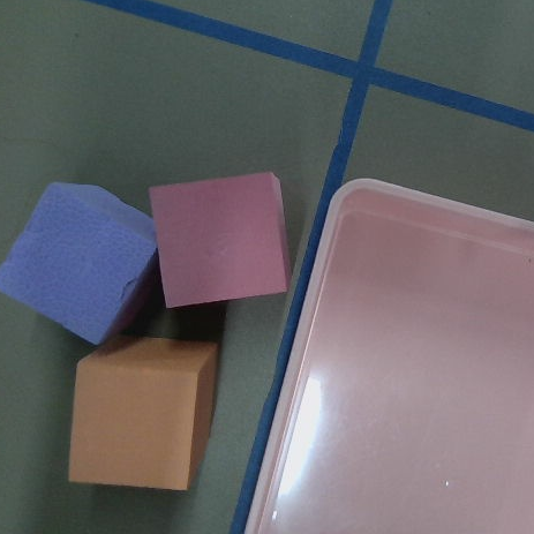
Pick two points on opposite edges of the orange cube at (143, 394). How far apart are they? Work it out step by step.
Real span: about 8.1 cm
Edges: (137, 486), (148, 338)
Apparent span = sqrt((148 - 137)^2 + (486 - 338)^2) = 148 px
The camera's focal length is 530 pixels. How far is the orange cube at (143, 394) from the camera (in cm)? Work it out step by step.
Distance = focal length * real span / apparent span = 530 * 8.1 / 148 = 29.0 cm
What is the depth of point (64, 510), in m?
0.33
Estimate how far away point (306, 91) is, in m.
0.32
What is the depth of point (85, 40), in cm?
30.8
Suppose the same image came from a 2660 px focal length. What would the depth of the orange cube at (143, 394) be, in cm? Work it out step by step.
Distance = focal length * real span / apparent span = 2660 * 8.1 / 148 = 145.6 cm
